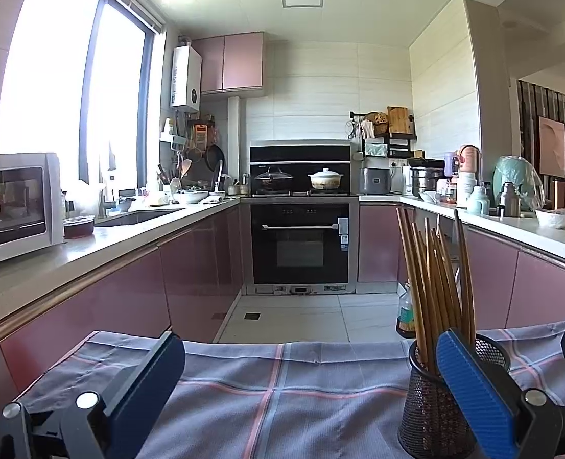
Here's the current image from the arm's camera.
Input: Find a black oven. Give the pixel, then the depth in m.
Output: (300, 246), 2.45 m
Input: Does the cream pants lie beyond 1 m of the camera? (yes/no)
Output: I'd need a view that shows the cream pants, and this one doesn't.
Input: what depth is the spot at (94, 186) at
Output: Approximately 1.32 m.
Input: Is the spot at (380, 113) or is the spot at (426, 192) the farther one from the camera?
Output: The spot at (380, 113) is the farther one.
